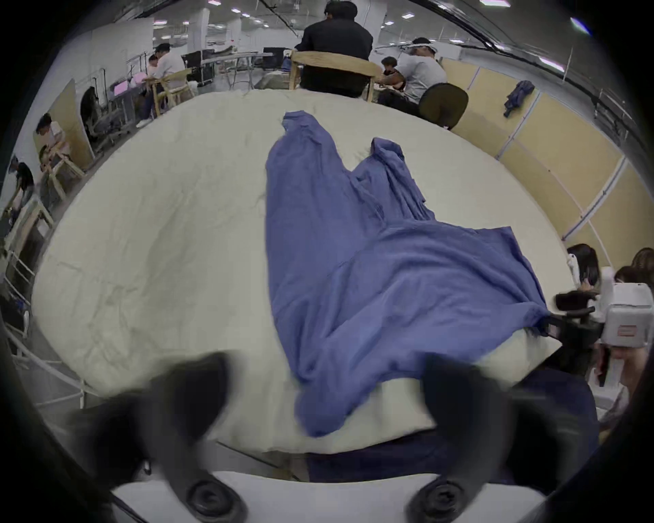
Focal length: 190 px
Looking at this photo, what's the depth of pixel (x=192, y=175)?
Looks like 24.7 cm.
Under 10 cm from the camera, pixel (x=403, y=219)? (yes/no)
no
So which is further, pixel (x=396, y=400) or pixel (x=410, y=143)?
Pixel (x=410, y=143), I'd say.
What distance separates pixel (x=403, y=219) from pixel (x=396, y=400)?
About 22.3 cm apart.
